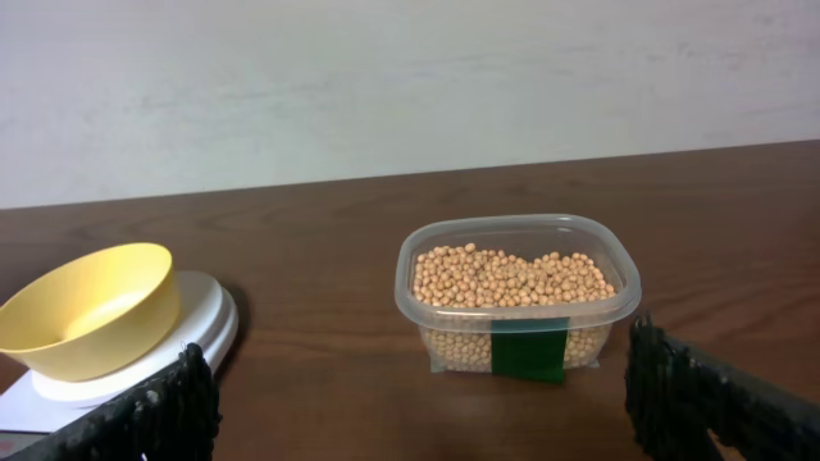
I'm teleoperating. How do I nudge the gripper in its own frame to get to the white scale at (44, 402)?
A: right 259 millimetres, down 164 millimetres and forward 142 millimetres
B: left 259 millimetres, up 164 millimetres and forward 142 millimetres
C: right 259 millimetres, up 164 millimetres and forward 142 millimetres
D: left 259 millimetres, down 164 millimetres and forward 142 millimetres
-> D
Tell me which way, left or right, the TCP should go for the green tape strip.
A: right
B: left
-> A
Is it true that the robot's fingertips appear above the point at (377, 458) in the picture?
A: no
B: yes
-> B
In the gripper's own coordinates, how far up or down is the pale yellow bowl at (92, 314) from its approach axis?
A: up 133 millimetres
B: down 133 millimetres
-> B
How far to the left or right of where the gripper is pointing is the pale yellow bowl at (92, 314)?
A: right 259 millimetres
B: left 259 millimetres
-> B
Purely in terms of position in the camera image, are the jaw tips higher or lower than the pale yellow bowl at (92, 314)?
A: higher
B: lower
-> B
